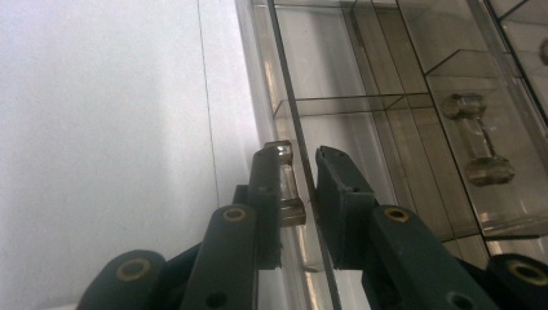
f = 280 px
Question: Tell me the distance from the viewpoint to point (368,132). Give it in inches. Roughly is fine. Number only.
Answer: 6

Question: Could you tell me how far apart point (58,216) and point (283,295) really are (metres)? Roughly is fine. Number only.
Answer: 0.09

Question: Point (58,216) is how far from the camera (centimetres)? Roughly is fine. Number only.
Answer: 10

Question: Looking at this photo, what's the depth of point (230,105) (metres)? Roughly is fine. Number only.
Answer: 0.14

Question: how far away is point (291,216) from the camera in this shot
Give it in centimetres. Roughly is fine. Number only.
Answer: 9

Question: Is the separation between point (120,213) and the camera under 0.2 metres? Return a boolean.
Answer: True

